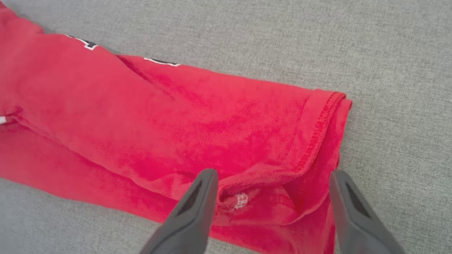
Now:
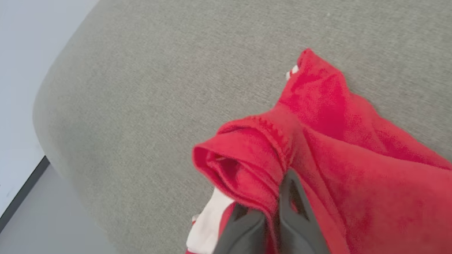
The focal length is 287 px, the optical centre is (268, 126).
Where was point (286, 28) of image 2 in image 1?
out of view
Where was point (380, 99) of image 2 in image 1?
[134, 11]
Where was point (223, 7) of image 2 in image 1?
out of view
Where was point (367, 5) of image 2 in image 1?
out of view
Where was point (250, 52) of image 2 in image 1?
[43, 8]
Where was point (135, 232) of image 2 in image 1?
out of view
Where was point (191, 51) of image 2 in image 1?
out of view
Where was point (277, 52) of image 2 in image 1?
[64, 1]
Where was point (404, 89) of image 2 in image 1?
[149, 0]
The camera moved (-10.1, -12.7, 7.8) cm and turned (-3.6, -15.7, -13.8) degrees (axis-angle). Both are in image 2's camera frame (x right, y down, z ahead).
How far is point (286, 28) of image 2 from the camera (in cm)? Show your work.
In image 1: out of view, so can't triangulate
Estimated depth: about 26.8 cm
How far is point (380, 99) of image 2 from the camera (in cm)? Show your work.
In image 1: (134, 11)
Lens distortion: small
Without the rotation = (134, 11) rotated by (3.6, 15.7, 13.8) degrees = (249, -20)
Parallax in x = 249 - 380 = -131 px
Pixels from centre = 249 - 268 = -19 px
Depth = (focal length * move right - pixels from centre * move ahead) / parallax = (287 * (-10.1) - (-19) * 7.8) / (-131) = (-2898.7 - (-148.2)) / (-131) = -2750.5 / (-131) = 21.0 cm
